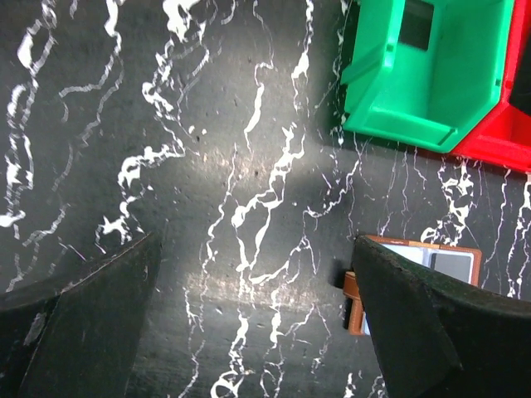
sensor-to-green bin at (431, 99) distance	35.3 cm.
the card holder at (452, 259) along-axis offset from the jaw tips	10.0 cm.
fingertip advance needed to reach the red bin at (506, 133)	22.9 cm.
the red bin at (506, 133) horizontal side vs hand	Right.
